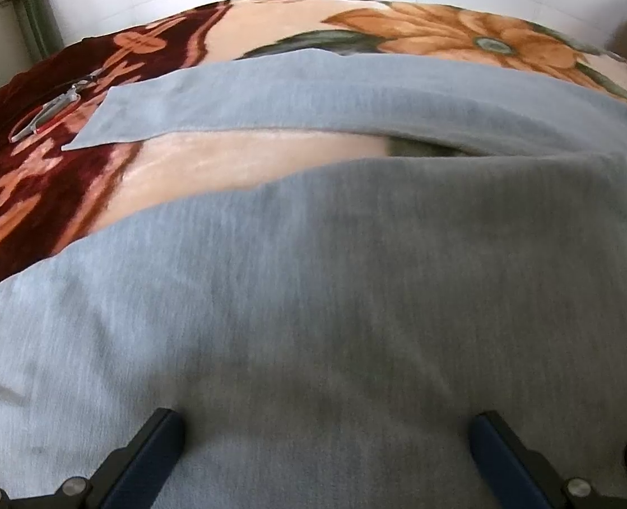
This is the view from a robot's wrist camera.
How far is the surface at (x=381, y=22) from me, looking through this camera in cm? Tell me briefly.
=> Roughly 44.3 cm from the viewpoint.
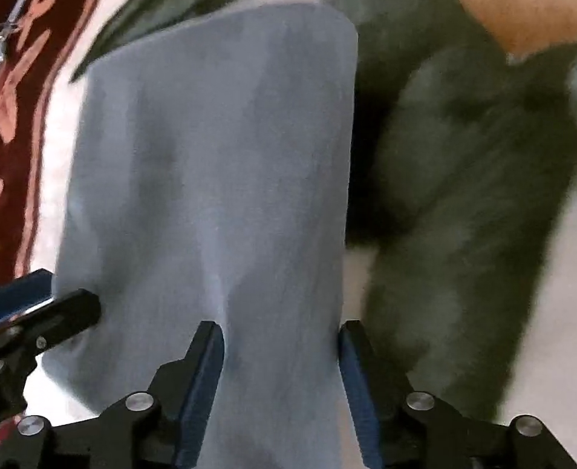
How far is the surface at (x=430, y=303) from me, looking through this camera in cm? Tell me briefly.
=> Roughly 14.1 cm from the viewpoint.
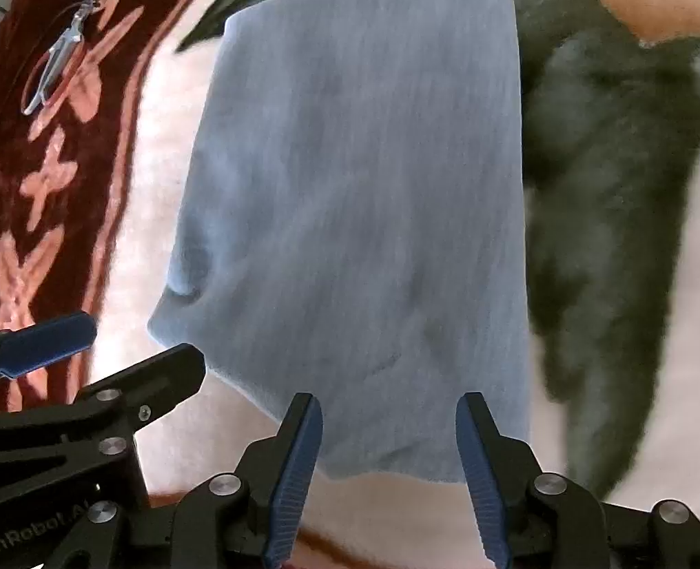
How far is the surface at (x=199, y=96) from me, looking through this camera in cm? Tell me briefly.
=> Roughly 26.0 cm from the viewpoint.
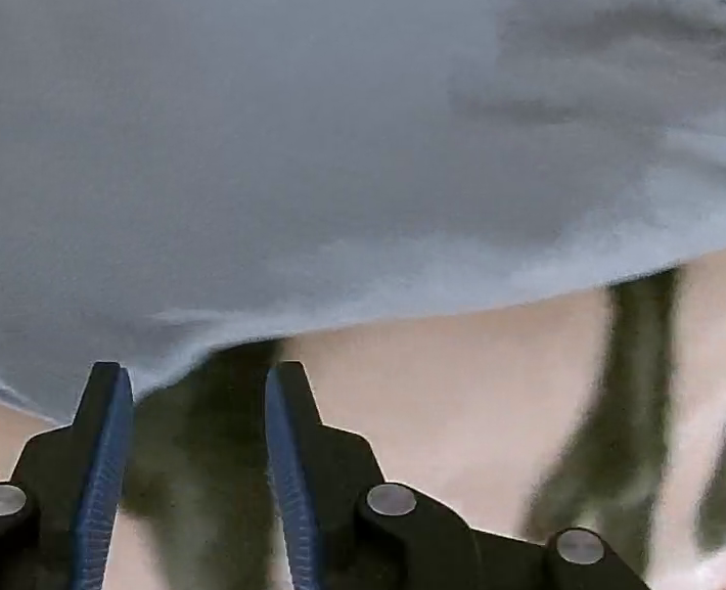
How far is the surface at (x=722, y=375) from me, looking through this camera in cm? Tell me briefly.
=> Roughly 20.6 cm from the viewpoint.
